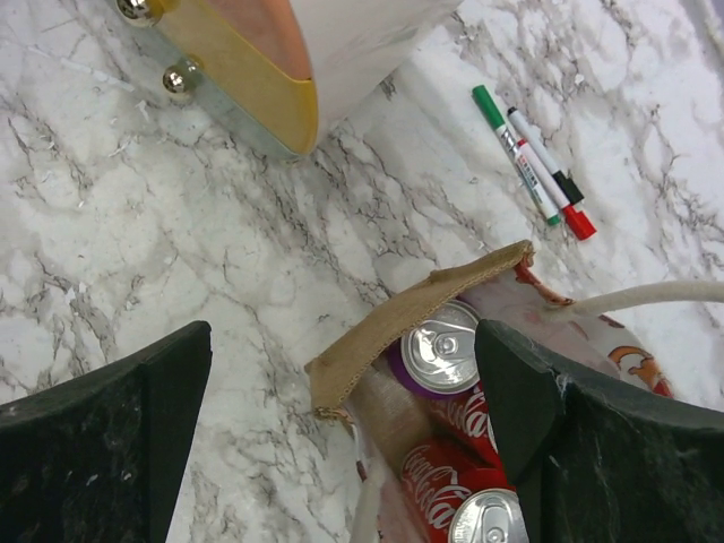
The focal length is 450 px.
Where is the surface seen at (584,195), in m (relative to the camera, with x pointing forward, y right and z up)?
(0.404, 0.201, 0.072)

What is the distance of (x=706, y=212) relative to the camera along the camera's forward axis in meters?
0.417

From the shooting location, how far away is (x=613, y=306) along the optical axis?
20.5cm

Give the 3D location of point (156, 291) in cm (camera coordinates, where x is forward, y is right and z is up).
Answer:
(34.9, -16.3, -1.4)

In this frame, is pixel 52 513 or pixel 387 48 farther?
pixel 387 48

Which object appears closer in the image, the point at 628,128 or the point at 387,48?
the point at 387,48

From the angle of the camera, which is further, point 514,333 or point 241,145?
point 241,145

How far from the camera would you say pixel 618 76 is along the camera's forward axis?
0.425 m

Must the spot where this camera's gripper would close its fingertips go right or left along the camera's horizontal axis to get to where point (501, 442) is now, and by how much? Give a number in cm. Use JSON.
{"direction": "right", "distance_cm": 4.5}

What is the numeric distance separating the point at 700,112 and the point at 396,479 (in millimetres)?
448

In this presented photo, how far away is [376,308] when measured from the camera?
357mm

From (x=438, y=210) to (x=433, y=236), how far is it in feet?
0.077

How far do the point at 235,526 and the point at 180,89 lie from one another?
0.322 meters

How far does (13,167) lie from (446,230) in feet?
1.160

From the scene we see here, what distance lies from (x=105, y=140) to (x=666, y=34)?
534mm

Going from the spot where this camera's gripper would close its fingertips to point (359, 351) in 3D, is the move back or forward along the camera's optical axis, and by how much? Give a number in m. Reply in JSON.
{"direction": "forward", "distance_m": 0.101}

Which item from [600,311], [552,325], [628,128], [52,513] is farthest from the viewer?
[628,128]

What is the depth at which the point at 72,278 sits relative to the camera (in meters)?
0.343

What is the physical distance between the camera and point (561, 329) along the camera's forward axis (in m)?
0.255

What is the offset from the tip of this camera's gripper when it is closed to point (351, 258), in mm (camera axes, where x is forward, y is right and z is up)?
(221, -4, 31)

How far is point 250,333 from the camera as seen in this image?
0.353 meters

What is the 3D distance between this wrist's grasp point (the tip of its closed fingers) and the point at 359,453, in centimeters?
8.5

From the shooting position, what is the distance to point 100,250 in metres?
0.348

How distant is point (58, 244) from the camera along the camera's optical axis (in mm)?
345

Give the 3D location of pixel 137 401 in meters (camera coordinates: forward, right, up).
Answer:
(0.097, -0.050, -0.028)

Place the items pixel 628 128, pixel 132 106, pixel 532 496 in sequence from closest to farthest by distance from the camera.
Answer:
pixel 532 496 → pixel 132 106 → pixel 628 128

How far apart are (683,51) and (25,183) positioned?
2.007 feet
